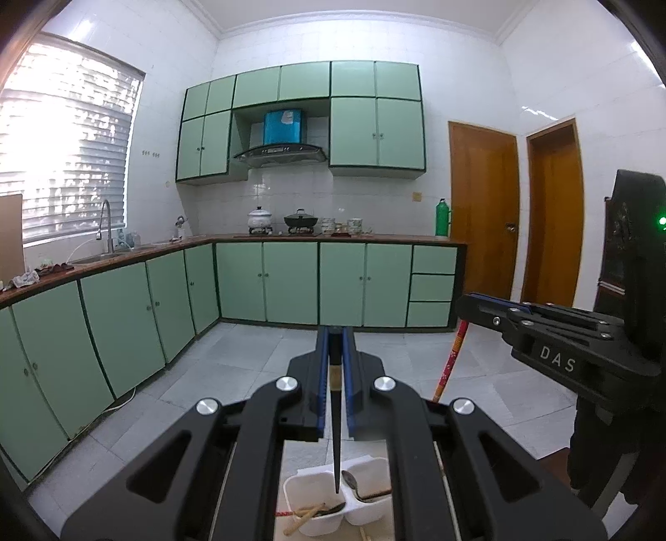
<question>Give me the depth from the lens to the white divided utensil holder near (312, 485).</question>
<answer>245 mm</answer>
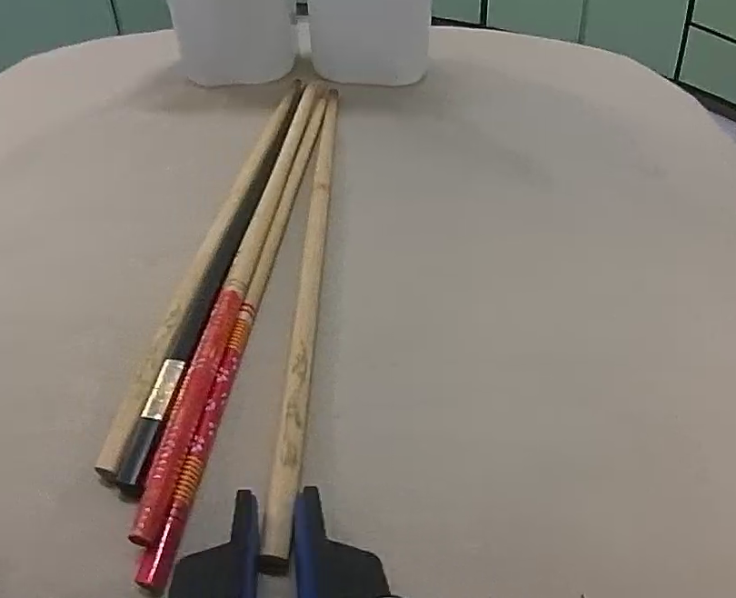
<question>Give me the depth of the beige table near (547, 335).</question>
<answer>162 mm</answer>
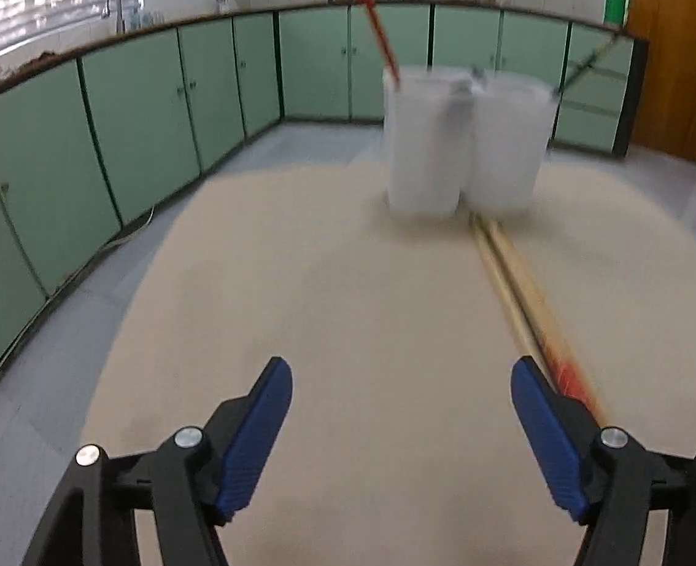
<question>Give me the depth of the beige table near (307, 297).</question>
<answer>265 mm</answer>
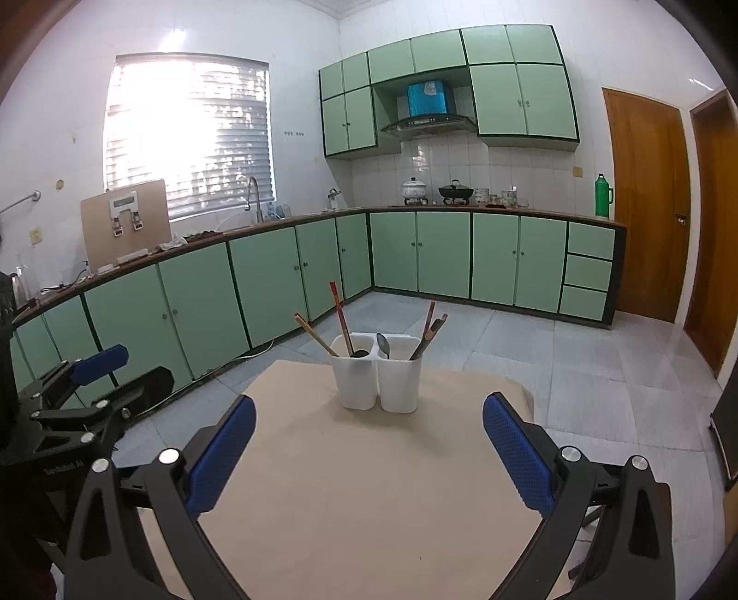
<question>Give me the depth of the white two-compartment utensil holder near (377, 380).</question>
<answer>470 mm</answer>
